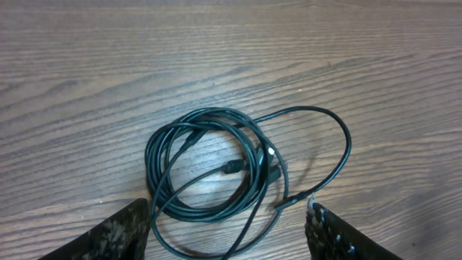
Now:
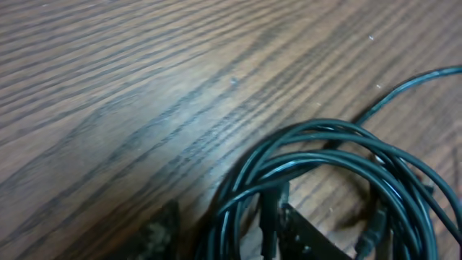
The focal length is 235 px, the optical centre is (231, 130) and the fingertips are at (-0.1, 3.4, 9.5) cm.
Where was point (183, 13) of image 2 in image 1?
[203, 47]
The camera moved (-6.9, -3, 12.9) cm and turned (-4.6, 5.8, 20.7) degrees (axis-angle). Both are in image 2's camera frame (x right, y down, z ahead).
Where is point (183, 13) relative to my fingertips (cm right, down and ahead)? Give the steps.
In image 1: (203, 47)
Lens distortion: small
Without the rotation = (203, 47) rotated by (4.6, -5.8, -20.7) degrees = (145, 44)
Shift in x = 145 - 183 = -38 px
Pixels from centre = 145 - 231 = -86 px
Depth = (focal length · move right - pixels from centre · move ahead) / shift = (235 · (-6.9) - (-86) · 12.9) / (-38) = (-1621.5 - (-1109.4)) / (-38) = -512.1 / (-38) = 13.5 cm
Right of the camera = (x - centre x) · depth / focal length = (183 - 231) · 13.5 / 235 = -2.8 cm
Down from the camera = (y - centre y) · depth / focal length = (13 - 130) · 13.5 / 235 = -6.7 cm
From the fingertips = (right, down, depth) - fingertips = (-2.8, -6.7, 13.5) - (-0.1, 3.4, 9.5) = (-2.7, -10.1, 4.0) cm
Between the fingers? no
